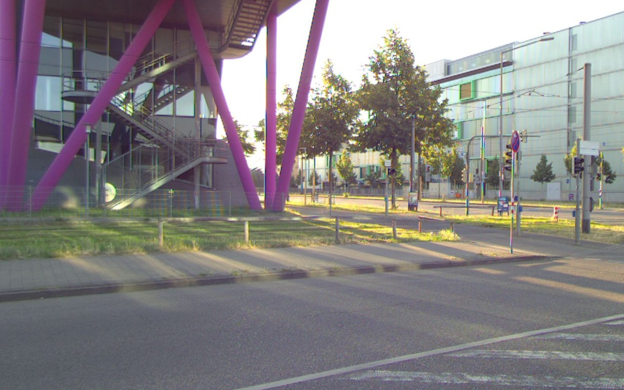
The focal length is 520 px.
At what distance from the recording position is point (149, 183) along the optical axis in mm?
30969

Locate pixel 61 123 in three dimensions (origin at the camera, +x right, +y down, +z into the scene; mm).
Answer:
(-15723, -4343, 35036)

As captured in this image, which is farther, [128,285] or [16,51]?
[16,51]

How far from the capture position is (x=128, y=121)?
109 ft

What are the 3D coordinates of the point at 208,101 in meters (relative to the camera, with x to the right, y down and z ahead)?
(-6.96, -6.16, 36.79)

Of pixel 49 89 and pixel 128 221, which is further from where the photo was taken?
pixel 49 89

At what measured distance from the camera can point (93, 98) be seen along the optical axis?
2890 centimetres

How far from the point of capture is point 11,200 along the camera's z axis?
26088mm

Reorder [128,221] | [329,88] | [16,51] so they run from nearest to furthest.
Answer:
[128,221] → [16,51] → [329,88]

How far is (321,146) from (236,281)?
39.2 m

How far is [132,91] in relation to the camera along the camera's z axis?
127ft

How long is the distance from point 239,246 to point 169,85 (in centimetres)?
2545

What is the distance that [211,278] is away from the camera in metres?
9.55

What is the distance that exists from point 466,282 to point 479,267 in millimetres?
2192

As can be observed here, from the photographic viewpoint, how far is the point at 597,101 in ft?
242

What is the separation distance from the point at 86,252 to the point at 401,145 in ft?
94.4

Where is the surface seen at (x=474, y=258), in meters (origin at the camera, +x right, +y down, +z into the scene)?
(3.96, 1.48, 12.40)

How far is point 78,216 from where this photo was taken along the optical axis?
885 inches

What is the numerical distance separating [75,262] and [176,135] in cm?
2330

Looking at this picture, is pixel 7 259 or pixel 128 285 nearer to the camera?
pixel 128 285

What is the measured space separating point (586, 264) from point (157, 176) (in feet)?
81.9

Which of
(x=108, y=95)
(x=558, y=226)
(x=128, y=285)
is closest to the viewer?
(x=128, y=285)

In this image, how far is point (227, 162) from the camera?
130 feet
